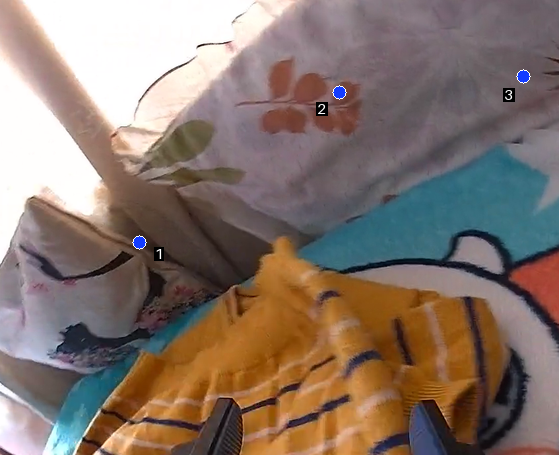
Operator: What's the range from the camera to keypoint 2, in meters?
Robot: 0.297 m
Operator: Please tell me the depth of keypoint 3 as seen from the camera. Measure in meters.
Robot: 0.263 m
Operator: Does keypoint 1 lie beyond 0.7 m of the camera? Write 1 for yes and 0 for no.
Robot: 0
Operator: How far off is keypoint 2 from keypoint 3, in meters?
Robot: 0.148 m
